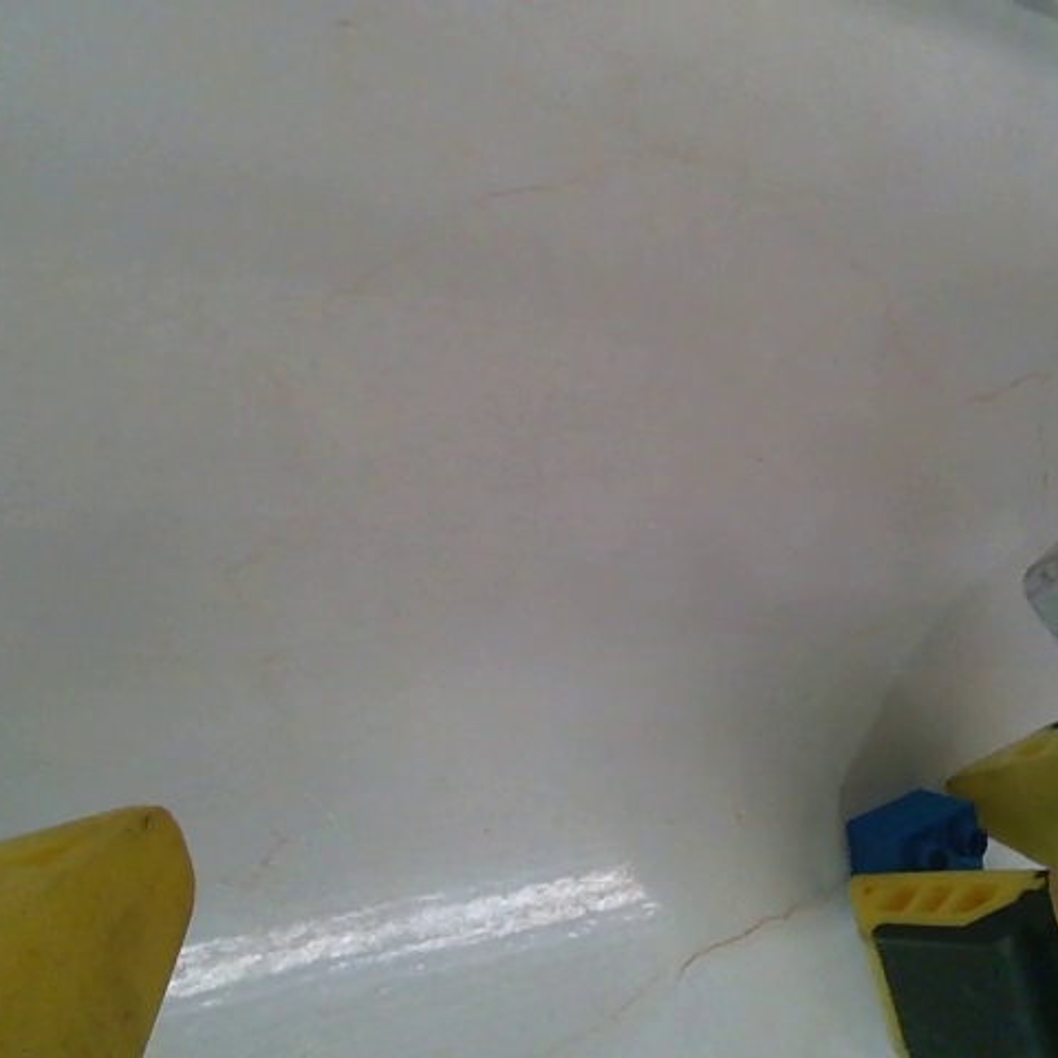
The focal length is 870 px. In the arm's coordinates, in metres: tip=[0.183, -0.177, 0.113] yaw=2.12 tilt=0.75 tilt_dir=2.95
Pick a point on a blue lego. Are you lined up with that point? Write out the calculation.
Blue lego: at (920, 832)
Spot straight below the gripper: (363, 731)
Offset right in the image ≈ 0.144 m
Offset up in the image ≈ -0.037 m
Image right, in the arm's axes = (cos(yaw), sin(yaw)) = (cos(2.12), sin(2.12)) = (-0.522, 0.853)
Image up, in the arm's axes = (-sin(yaw), cos(yaw)) = (-0.853, -0.522)
Move = offset right × image right + offset up × image up = 0.144 × (-0.522, 0.853) + (-0.037) × (-0.853, -0.522) = (-0.044, 0.142) m
Target = tip + move = (0.183, -0.177) + (-0.044, 0.142) = (0.139, -0.035) m
Distance to move = √((-0.044)² + 0.142²) = 0.149 m
Lined up (within 0.02 m)? 0.149 ≥ 0.02, so no
